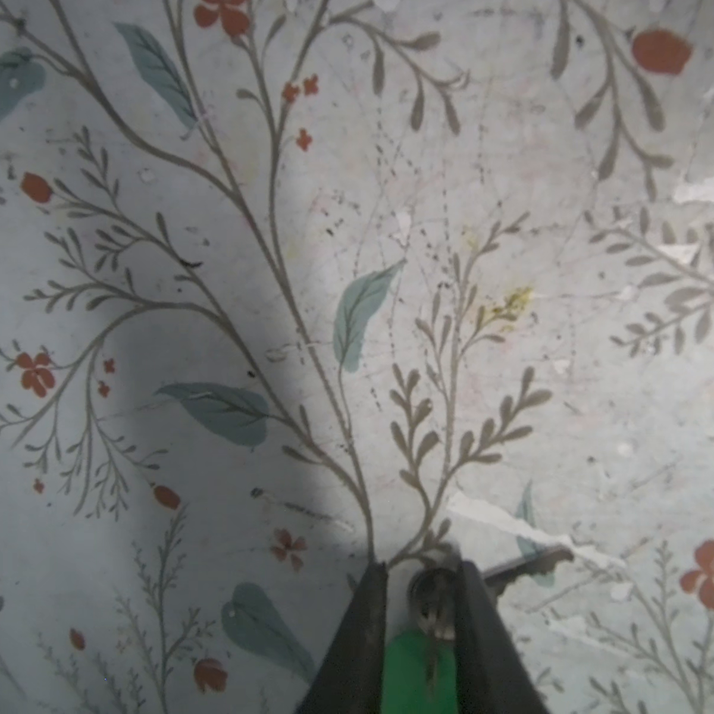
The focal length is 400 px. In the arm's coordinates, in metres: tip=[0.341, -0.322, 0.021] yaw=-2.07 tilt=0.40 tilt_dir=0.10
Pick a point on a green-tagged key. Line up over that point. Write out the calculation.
Green-tagged key: pixel (430, 602)
Going straight down, the gripper lands at: (420, 569)
Gap right in the image ~ 0.003 m
Gap up in the image ~ -0.008 m
Image right, in the arm's axes = (cos(yaw), sin(yaw)) = (cos(-2.07), sin(-2.07)) = (-0.479, -0.878)
Image up, in the arm's axes = (-sin(yaw), cos(yaw)) = (0.878, -0.479)
Move = gap right * image right + gap up * image up = 0.003 * (-0.479, -0.878) + (-0.008) * (0.878, -0.479) = (-0.008, 0.001) m
Target = tip + move = (0.341, -0.322) + (-0.008, 0.001) = (0.333, -0.321) m
Distance to move = sqrt((-0.008)**2 + 0.001**2) = 0.008 m
Lined up before moving (within 0.02 m)? 0.008 < 0.02, so yes
